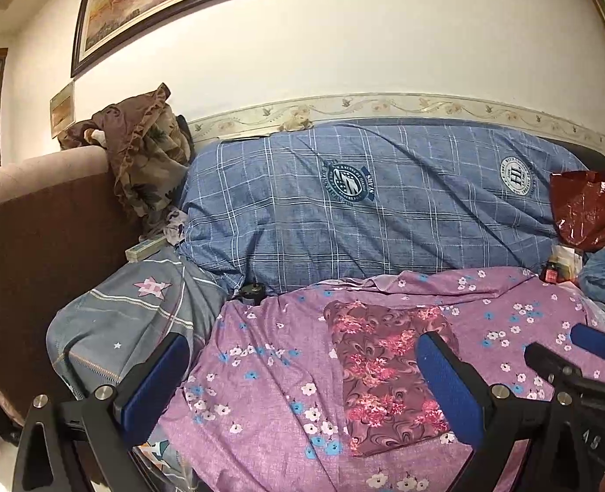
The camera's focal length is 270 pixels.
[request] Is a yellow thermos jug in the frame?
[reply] No.
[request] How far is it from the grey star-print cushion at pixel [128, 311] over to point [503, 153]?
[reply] 108.7 cm.
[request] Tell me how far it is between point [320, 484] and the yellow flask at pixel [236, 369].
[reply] Not in the image.
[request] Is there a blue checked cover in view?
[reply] Yes.
